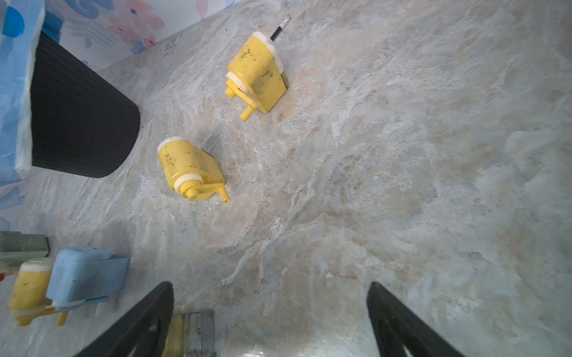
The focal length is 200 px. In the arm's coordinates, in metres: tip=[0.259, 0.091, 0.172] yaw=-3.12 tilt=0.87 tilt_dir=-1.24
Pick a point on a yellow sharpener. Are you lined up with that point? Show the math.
Yellow sharpener: at (255, 81)
Where the gripper would land, going straight down: (321, 271)
Offset right in the picture ≈ -0.061 m
Offset up in the picture ≈ 0.223 m
Picture right, in the arm's axes = (cos(yaw), sin(yaw)) = (cos(-3.12), sin(-3.12)) = (-1.000, -0.022)
Picture up, in the arm's axes = (-sin(yaw), cos(yaw)) = (0.022, -1.000)
Move = offset right × picture right + offset up × picture up = -0.061 × (-1.000, -0.022) + 0.223 × (0.022, -1.000) = (0.066, -0.222) m
Target = tip + move = (0.259, 0.091) + (0.066, -0.222) = (0.325, -0.131) m
Distance to move = √(0.066² + (-0.222)²) = 0.232 m
Lined up (within 0.02 m)? 0.232 ≥ 0.02, so no
